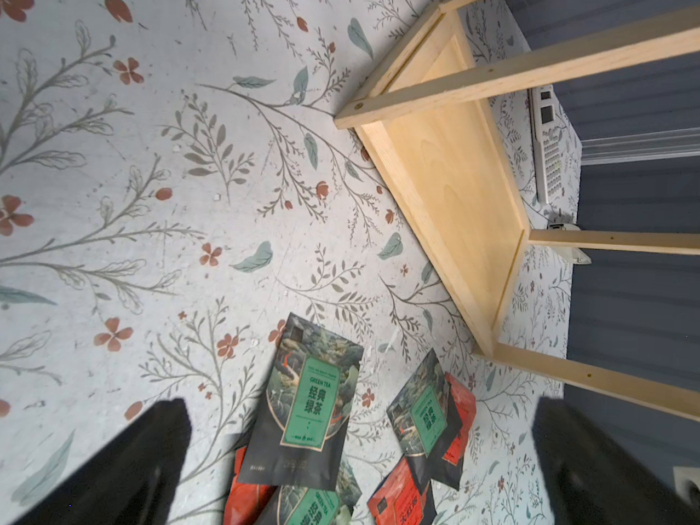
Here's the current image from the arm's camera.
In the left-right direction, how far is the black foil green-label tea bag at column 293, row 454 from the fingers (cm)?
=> left by 4.1
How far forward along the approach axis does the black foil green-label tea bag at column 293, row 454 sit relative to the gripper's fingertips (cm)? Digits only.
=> 8.4
